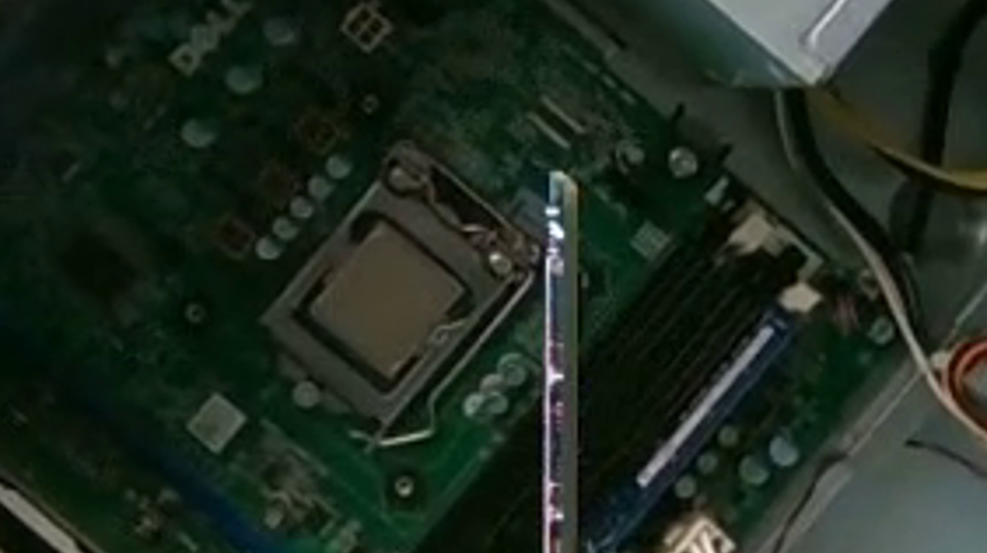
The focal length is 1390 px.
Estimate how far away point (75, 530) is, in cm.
30.9
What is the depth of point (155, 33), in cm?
38.1
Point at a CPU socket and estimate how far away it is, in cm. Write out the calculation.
Location: (421, 267)
Endpoints: (326, 389), (477, 196)
Apparent size = sqrt((477 - 326)**2 + (389 - 196)**2) = 245 px
Actual size ~ 6.6 cm
Depth = focal length * actual size / apparent size = 1390 * 6.6 / 245 = 37.4 cm
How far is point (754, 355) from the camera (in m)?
0.368
